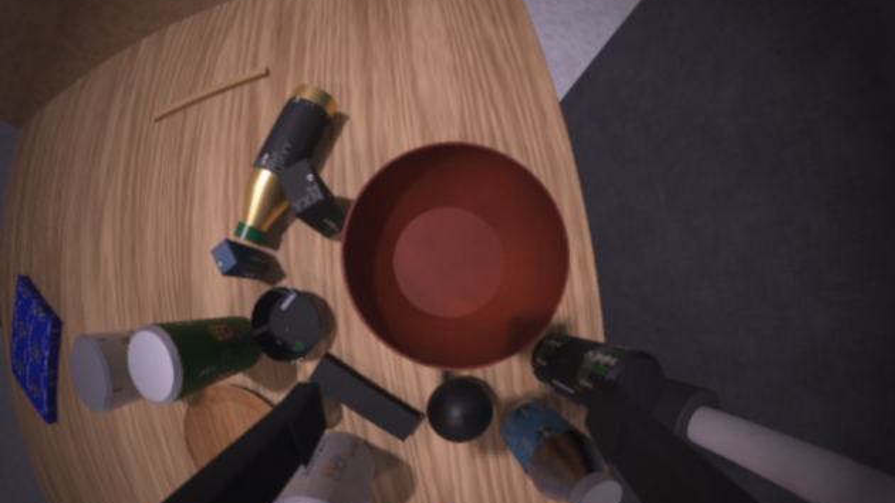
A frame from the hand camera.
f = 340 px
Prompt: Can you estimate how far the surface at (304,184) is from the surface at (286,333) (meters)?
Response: about 0.147 m

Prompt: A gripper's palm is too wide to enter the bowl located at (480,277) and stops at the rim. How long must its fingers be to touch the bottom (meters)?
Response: about 0.068 m

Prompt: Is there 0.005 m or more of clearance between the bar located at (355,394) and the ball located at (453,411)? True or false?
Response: true

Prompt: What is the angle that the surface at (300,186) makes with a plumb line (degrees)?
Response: about 90°

